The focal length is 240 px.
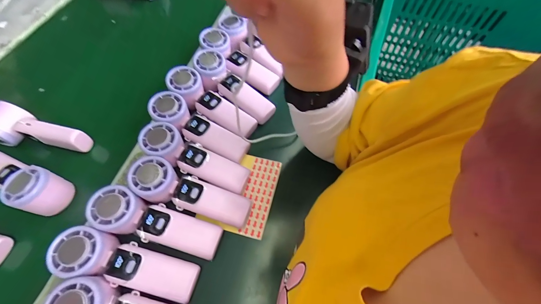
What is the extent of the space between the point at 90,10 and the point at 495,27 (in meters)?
0.97

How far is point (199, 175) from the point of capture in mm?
345

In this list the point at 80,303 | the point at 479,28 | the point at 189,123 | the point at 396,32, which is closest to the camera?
the point at 80,303

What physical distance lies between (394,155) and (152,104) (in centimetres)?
34.0

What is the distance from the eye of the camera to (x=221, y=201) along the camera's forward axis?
329mm

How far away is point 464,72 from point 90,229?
0.41 m

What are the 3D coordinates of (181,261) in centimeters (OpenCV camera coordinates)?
(-11.2, 13.9, 30.0)

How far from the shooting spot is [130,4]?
0.61 metres

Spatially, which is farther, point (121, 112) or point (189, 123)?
point (121, 112)

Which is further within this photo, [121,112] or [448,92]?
[121,112]

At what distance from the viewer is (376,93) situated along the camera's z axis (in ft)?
0.91

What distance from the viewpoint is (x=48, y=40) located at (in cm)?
59.5

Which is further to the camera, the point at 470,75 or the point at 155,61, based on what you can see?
the point at 155,61

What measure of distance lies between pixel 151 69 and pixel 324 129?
0.60m

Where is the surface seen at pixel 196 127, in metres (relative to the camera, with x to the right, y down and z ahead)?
(-0.117, -0.038, 0.371)

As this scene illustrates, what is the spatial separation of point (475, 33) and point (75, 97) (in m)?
1.07

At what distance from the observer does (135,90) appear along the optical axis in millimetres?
700

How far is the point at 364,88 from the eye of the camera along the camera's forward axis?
30.6 centimetres

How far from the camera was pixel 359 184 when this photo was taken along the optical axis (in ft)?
0.77

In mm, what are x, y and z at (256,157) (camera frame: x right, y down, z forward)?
(-22, 9, 384)

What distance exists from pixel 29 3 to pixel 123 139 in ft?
1.27

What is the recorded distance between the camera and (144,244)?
12.02 inches

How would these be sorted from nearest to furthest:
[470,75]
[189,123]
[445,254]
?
[445,254], [470,75], [189,123]
